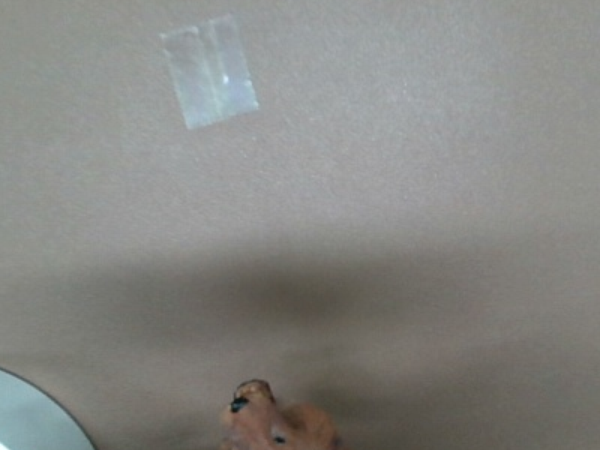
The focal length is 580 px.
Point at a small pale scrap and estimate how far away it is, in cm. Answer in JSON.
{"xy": [206, 54], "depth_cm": 18.1}
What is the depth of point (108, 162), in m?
0.18
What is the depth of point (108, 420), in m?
0.20
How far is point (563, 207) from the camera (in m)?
0.20
